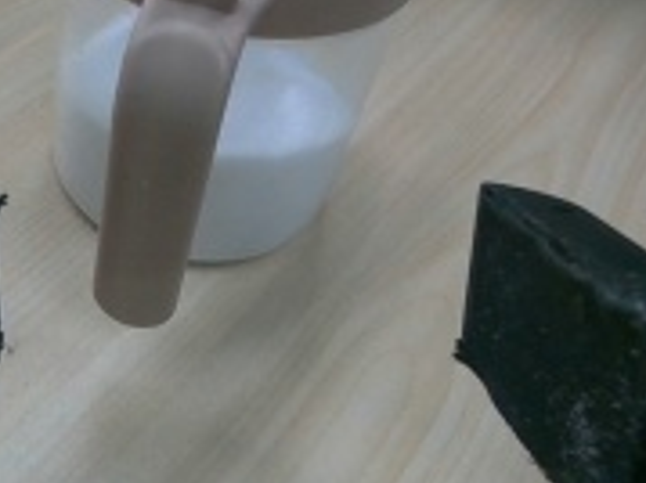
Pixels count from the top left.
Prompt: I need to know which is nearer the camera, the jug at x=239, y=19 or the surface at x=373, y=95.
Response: the jug at x=239, y=19

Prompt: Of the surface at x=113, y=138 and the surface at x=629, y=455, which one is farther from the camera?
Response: the surface at x=113, y=138

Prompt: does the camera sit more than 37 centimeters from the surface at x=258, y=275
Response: no

